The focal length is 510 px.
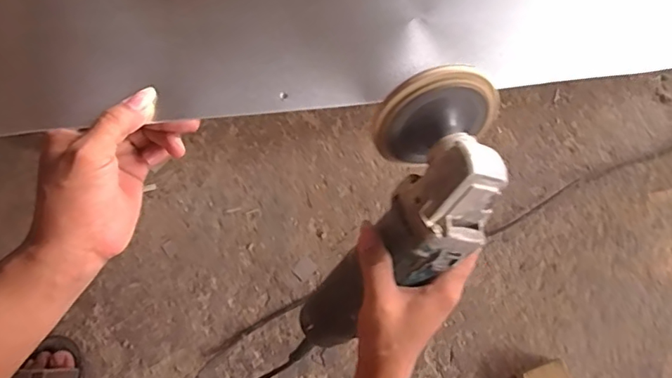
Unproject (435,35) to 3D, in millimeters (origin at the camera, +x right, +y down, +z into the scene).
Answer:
(80, -124, 410)

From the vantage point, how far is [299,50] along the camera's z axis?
1.308 ft

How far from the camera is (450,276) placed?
0.405 meters

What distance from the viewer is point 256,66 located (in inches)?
15.45

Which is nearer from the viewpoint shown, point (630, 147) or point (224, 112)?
point (224, 112)

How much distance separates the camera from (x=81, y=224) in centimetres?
33.8

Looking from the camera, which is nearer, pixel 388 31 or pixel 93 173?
pixel 93 173

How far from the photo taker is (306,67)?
39.6 centimetres

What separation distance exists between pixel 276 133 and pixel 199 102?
0.450 meters

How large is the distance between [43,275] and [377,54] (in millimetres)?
288

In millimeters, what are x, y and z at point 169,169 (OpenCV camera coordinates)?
(-263, -31, 806)

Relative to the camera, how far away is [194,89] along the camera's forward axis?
1.249ft

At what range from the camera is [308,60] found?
0.398 metres

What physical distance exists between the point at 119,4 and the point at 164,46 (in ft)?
0.155

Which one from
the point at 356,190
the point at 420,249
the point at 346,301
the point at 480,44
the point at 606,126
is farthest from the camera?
the point at 606,126

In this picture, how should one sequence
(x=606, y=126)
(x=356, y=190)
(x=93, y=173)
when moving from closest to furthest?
(x=93, y=173)
(x=356, y=190)
(x=606, y=126)

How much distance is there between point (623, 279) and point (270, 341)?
20.45 inches

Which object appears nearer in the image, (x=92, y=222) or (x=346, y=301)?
(x=92, y=222)

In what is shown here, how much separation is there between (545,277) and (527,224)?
0.083 m

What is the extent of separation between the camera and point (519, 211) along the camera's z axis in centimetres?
77.7

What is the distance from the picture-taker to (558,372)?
0.666m

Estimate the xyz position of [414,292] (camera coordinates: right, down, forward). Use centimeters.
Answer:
(6.2, 8.3, 40.6)

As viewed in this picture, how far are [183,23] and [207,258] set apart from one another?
17.07 inches
